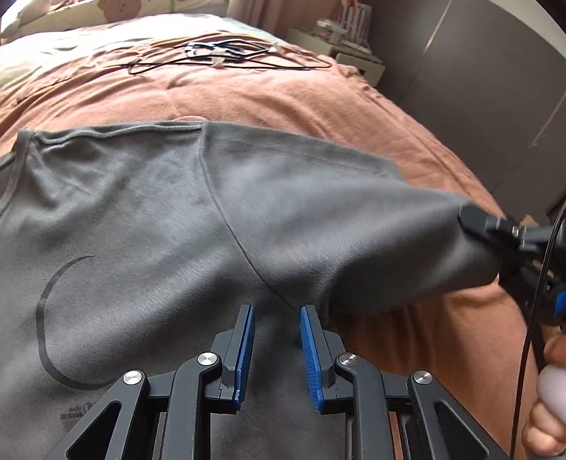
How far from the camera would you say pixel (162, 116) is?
It's 20.4 cm away.
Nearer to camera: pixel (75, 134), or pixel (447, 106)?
It's pixel (75, 134).
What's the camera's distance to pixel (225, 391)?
Roughly 6.5 cm.
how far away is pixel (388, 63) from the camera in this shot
Approximately 105.2 cm.
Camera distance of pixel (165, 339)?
About 11.0 cm from the camera.
